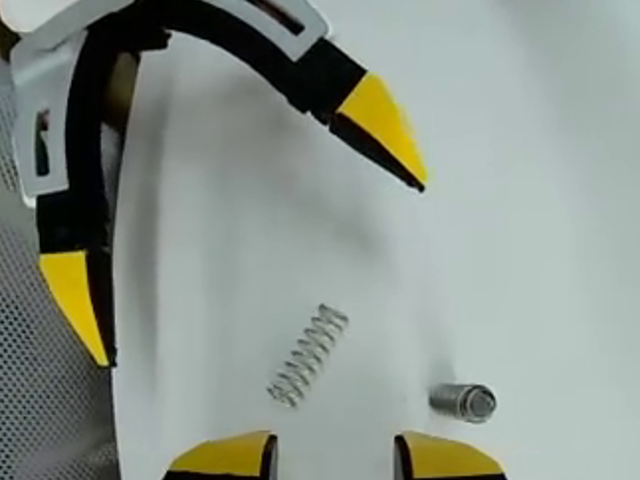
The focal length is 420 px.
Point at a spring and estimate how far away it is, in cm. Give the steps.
Pixel: (316, 342)
Endpoints: (279, 401), (336, 311)
Size in pixels = sqrt((336 - 279)**2 + (401 - 311)**2) = 107 px
Physical size ~ 5.4 cm
Depth = focal length * physical size / size in pixels = 420 * 5.4 / 107 = 21.2 cm
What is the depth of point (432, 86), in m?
0.254
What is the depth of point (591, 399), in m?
0.188
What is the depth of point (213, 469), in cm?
8.7
